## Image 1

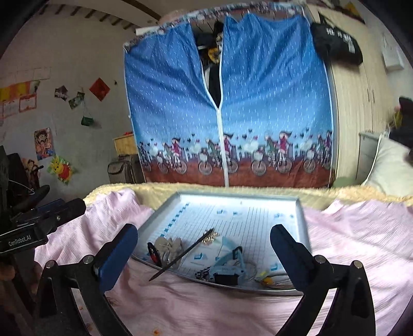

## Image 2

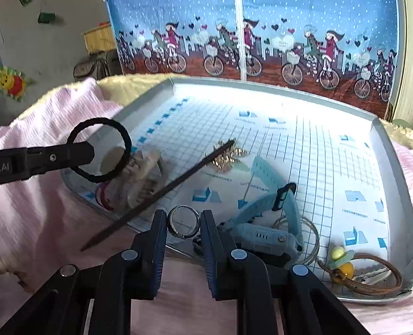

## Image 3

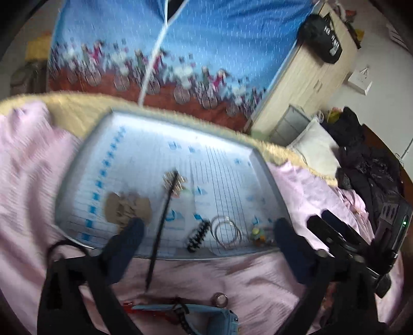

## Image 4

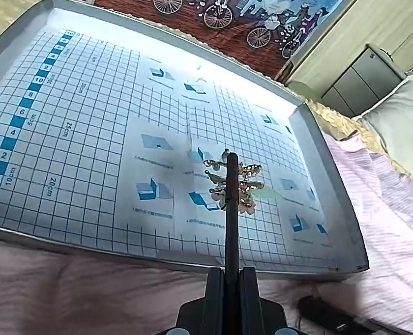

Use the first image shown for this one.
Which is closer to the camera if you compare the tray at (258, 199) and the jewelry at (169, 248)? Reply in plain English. That would be the jewelry.
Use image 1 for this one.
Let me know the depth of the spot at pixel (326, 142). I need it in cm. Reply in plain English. It's roughly 80.6cm from the lens.
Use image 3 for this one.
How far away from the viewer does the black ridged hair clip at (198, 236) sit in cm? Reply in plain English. The black ridged hair clip at (198, 236) sits about 20.4cm away.
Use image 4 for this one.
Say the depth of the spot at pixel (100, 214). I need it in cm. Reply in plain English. The spot at pixel (100, 214) sits about 18.4cm away.
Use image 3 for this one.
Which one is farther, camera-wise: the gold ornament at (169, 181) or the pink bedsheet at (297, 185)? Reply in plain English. It would be the pink bedsheet.
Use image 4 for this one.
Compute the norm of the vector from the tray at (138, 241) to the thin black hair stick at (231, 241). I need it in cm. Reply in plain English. About 8.1cm, straight-line.
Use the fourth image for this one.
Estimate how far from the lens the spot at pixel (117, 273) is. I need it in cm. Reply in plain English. Maybe 16.2cm.
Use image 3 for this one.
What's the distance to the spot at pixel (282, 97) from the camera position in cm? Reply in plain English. 102.9cm.
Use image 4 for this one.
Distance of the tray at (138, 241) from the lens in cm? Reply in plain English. The depth is 18.7cm.
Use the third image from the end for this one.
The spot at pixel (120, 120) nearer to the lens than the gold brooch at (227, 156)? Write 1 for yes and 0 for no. 0
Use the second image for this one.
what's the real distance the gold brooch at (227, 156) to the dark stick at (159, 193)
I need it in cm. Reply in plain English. Roughly 9.0cm.
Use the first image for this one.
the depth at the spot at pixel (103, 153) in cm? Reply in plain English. About 206.8cm from the camera.
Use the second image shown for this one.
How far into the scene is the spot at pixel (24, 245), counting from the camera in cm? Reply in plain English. The spot at pixel (24, 245) sits about 13.2cm away.
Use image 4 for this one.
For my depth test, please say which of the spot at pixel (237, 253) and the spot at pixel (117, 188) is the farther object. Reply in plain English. the spot at pixel (117, 188)
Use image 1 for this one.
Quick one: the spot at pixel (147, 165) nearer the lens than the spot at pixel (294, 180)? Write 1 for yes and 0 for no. 0
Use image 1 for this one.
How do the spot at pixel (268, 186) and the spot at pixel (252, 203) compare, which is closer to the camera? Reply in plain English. The spot at pixel (252, 203) is in front.
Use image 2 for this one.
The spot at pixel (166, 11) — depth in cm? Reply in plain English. It's 75.5cm away.
